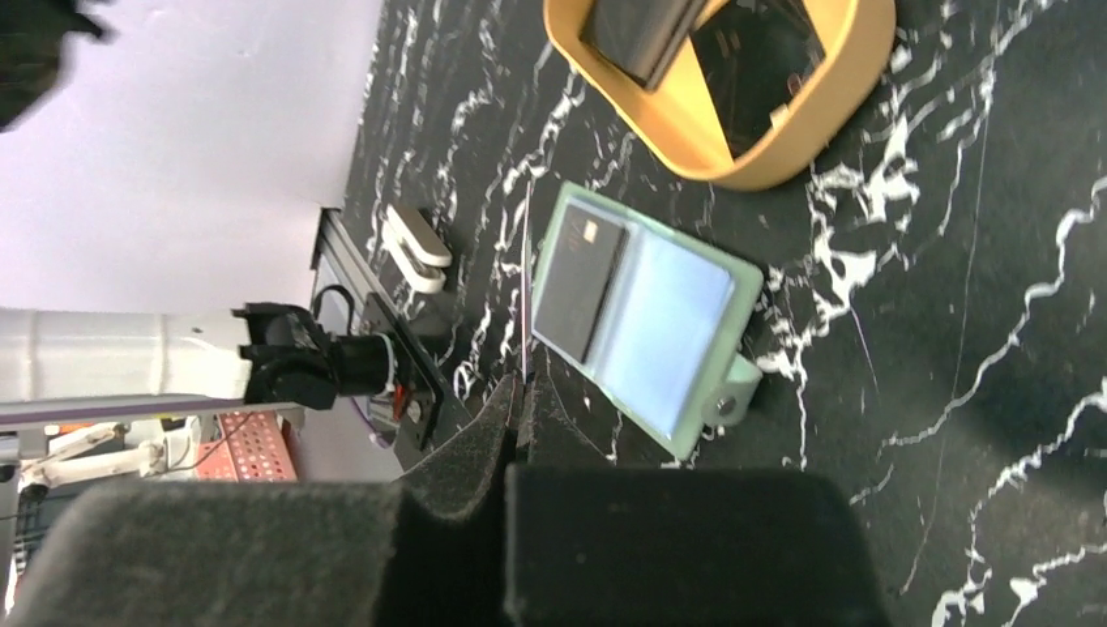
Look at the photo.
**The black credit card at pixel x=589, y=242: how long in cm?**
Approx. 8.4 cm

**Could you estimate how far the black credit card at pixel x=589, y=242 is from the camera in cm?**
Approx. 33.3 cm

